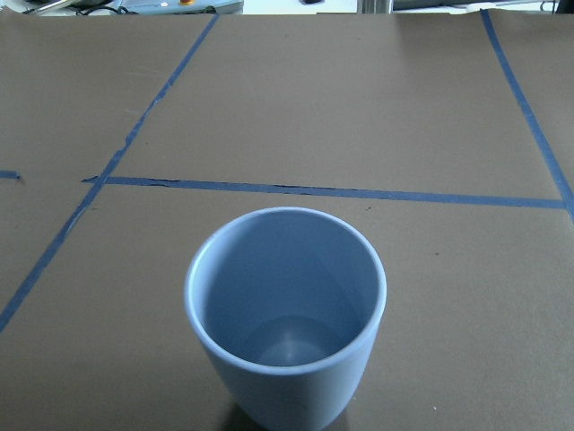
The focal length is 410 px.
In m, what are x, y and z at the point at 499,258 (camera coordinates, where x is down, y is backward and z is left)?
(0.031, -0.294, -0.150)

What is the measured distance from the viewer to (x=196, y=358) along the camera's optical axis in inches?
9.90

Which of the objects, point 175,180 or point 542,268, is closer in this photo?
point 542,268

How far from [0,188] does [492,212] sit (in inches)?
16.90

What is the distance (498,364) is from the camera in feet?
0.788

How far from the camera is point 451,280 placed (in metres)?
0.283

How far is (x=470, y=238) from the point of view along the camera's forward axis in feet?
1.012

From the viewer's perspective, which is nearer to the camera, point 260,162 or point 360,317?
point 360,317

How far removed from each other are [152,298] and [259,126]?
21.9cm

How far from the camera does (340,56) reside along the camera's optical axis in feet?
1.765

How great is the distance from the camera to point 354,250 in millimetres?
180

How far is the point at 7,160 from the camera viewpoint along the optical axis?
1.348 feet

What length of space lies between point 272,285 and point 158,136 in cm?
27.0

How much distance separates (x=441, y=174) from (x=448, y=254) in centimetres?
9.2

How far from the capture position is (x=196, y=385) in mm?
240

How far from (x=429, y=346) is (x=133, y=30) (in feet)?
2.041

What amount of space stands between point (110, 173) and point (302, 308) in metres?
0.248

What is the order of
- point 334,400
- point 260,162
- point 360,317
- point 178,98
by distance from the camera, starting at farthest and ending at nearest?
point 178,98, point 260,162, point 360,317, point 334,400

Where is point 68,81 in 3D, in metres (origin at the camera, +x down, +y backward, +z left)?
(-0.169, -0.528, 0.280)

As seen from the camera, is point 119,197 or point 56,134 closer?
point 119,197

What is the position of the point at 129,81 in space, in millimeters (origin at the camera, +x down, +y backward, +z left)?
(-166, -517, 198)

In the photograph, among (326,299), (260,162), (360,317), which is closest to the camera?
(360,317)

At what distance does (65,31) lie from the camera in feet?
2.131
